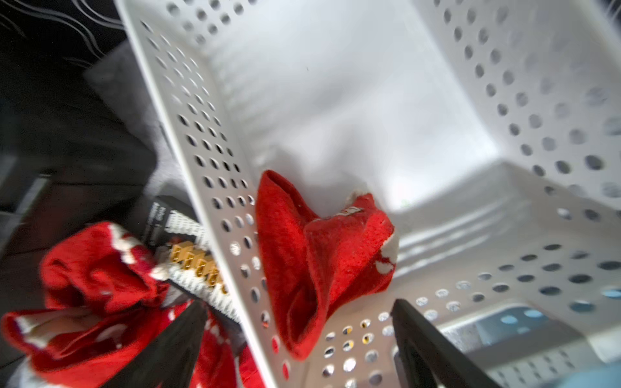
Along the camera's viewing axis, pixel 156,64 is 0.14 m out.
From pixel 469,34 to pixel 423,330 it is 0.18 m.
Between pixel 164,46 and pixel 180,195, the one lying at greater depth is pixel 180,195.
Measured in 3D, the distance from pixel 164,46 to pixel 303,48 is 0.11 m.
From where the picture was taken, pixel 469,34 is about 0.15 m away.
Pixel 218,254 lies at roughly 0.12 m from the camera.
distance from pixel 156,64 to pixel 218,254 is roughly 0.12 m
